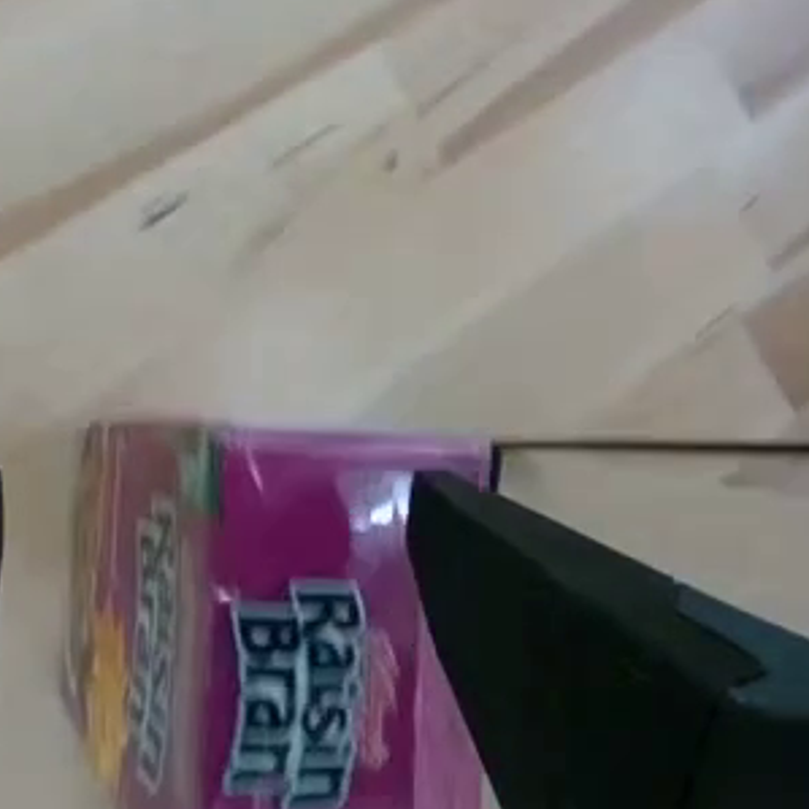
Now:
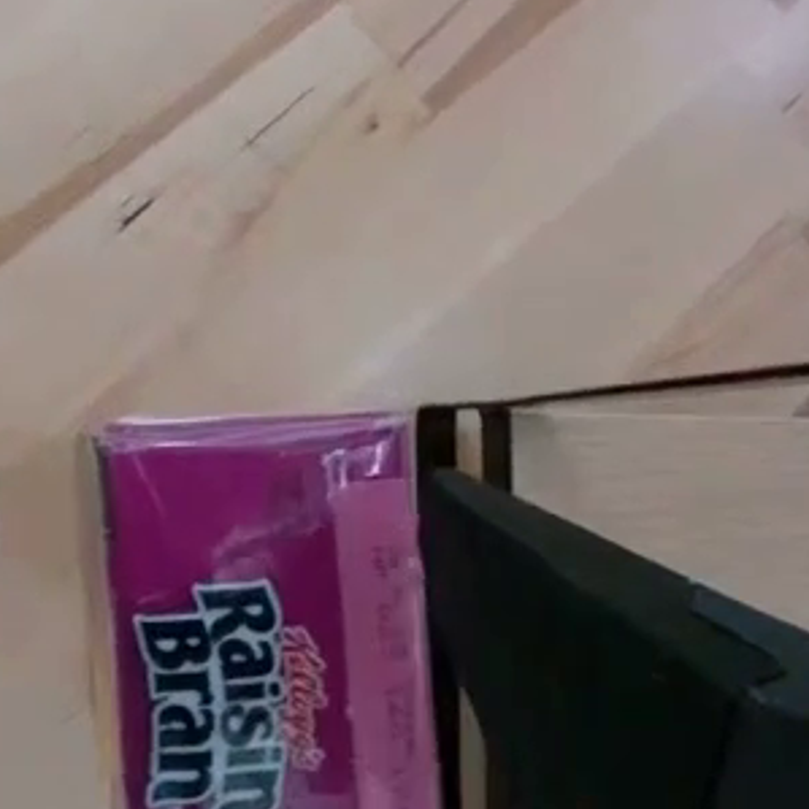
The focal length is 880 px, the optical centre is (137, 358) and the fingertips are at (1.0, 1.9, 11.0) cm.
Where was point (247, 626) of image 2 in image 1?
[334, 628]
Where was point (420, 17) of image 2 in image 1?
[444, 71]
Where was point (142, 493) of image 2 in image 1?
[250, 490]
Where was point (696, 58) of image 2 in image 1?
[677, 149]
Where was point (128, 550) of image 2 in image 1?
[230, 544]
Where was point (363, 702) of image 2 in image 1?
[428, 706]
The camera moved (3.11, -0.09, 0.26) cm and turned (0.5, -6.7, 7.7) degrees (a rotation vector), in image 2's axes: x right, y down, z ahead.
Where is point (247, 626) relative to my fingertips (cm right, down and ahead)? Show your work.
Same point in image 1: (334, 628)
Lens distortion: small
Without the rotation = (334, 628) rotated by (-0.5, 6.7, -7.7) degrees = (483, 609)
Disparity in x = 483 - 247 = 236 px
Pixels from centre = 483 - 137 = 346 px
Depth = (focal length · move right - pixels from centre · move ahead) / disparity = (880 · 3.11 - 346 · 0.26) / 236 = (2736.8 - 89.96) / 236 = 2646.84 / 236 = 11.2 cm
Right of the camera = (x - centre x) · depth / focal length = (247 - 137) · 11.2 / 880 = 1.4 cm
Down from the camera = (y - centre y) · depth / focal length = (626 - 358) · 11.2 / 880 = 3.4 cm
Offset = (right, down, depth) - fingertips = (1.4, 3.4, 11.2) - (1.0, 1.9, 11.0) = (0.4, 1.5, 0.2) cm
Is that point where the fingertips would close? maybe
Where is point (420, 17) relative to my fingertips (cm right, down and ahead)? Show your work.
Same point in image 1: (444, 71)
Lens distortion: small
Without the rotation = (444, 71) rotated by (-0.5, 6.7, -7.7) degrees = (520, 19)
Disparity in x = 520 - 420 = 100 px
Pixels from centre = 520 - 137 = 383 px
Depth = (focal length · move right - pixels from centre · move ahead) / disparity = (880 · 3.11 - 383 · 0.26) / 100 = (2736.8 - 99.58) / 100 = 2637.22 / 100 = 26.4 cm
Right of the camera = (x - centre x) · depth / focal length = (420 - 137) · 26.4 / 880 = 8.5 cm
Down from the camera = (y - centre y) · depth / focal length = (17 - 358) · 26.4 / 880 = -10.2 cm
Offset = (right, down, depth) - fingertips = (8.5, -10.2, 26.4) - (1.0, 1.9, 11.0) = (7.5, -12.1, 15.4) cm
Is that point where the fingertips would close? no
